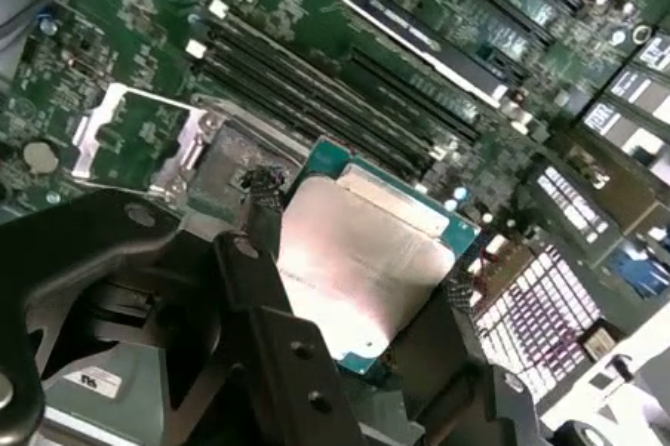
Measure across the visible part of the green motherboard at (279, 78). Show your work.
Actual size ≈ 33.5 cm
Edges: (17, 78), (611, 78)
Size in pixels = 611 - 17 = 594 px
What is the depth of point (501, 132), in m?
0.342
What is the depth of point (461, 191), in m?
0.352
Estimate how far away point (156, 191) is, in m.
0.352
